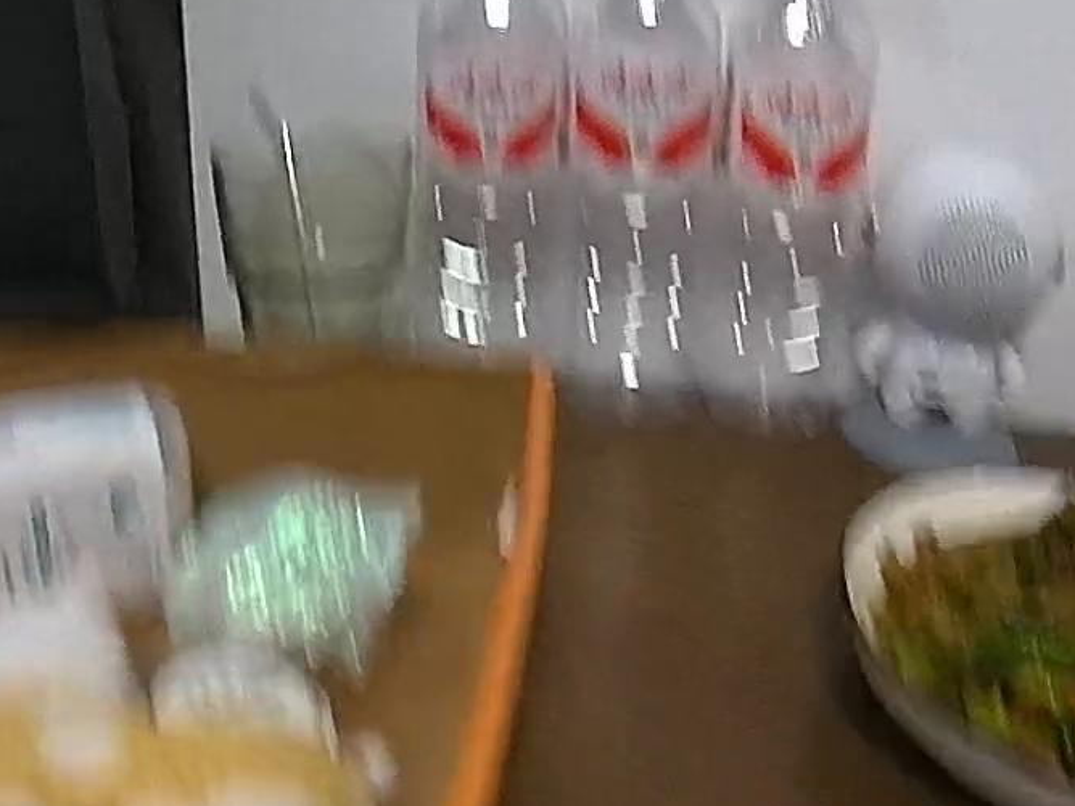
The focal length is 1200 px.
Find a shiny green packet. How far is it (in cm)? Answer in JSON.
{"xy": [293, 554], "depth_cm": 31.3}
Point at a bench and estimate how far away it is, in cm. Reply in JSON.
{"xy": [647, 674], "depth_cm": 35.0}
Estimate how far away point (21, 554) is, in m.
0.344
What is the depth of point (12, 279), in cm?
47.2
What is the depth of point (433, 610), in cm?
37.5
